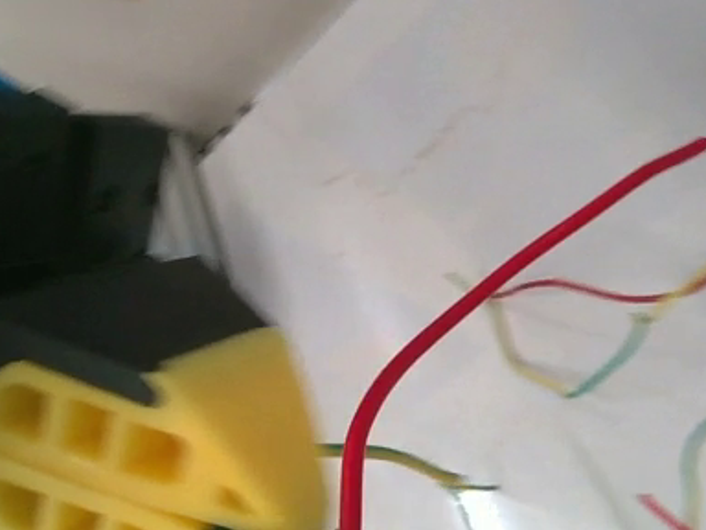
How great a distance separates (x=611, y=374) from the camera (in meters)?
0.368

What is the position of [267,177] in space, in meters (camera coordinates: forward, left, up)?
(0.625, 0.073, 0.074)

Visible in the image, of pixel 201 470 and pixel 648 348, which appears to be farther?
pixel 648 348

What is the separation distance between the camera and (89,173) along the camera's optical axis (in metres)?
0.151

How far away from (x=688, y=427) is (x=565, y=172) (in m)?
0.166

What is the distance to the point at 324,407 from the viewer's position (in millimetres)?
486

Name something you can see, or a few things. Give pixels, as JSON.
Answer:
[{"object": "red wire", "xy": [491, 286]}]

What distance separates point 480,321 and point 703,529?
0.539ft

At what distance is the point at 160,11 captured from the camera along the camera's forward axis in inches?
26.21

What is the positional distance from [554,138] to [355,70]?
209mm

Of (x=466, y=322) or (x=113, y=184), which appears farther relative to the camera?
(x=466, y=322)

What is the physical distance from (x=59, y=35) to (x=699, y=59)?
0.521m

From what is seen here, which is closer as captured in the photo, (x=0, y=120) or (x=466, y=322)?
(x=0, y=120)

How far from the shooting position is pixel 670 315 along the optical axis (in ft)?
1.181

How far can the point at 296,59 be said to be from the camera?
0.659 meters

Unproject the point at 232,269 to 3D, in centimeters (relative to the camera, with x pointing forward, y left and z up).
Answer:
(61.2, 10.2, -0.4)

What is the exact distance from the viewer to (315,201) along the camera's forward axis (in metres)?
0.571

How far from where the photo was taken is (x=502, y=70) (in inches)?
19.39
